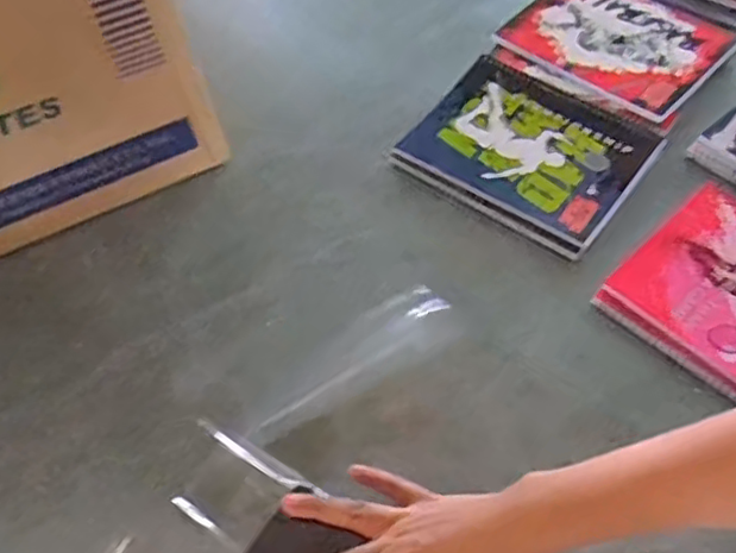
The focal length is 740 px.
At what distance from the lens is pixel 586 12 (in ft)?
2.54

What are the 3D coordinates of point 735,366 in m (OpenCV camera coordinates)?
(0.272, 0.067, 0.524)

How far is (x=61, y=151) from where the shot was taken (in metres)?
0.62

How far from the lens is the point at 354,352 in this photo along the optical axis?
0.56m

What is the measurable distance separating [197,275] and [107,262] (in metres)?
0.08

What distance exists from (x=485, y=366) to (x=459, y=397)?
3.2cm

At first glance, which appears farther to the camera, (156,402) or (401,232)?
(401,232)

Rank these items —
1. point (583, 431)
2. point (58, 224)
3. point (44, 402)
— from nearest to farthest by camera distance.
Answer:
1. point (583, 431)
2. point (44, 402)
3. point (58, 224)

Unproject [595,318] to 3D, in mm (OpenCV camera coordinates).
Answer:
(179, 33, 569)

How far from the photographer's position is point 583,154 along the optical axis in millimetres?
658

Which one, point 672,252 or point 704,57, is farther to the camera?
point 704,57

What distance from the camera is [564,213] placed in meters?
0.62

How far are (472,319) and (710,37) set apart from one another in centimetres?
41.6

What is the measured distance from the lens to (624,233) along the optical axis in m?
0.60

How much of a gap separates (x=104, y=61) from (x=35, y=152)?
0.325 feet

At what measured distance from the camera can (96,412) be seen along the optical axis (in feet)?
1.85

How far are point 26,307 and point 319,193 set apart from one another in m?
0.26

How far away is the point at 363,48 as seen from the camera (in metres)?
0.78

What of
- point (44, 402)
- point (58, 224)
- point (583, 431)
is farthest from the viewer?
point (58, 224)

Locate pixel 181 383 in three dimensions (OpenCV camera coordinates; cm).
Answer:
(-14.0, 8.2, 56.8)

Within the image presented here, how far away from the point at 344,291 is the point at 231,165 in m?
0.19

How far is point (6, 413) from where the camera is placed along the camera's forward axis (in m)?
0.57
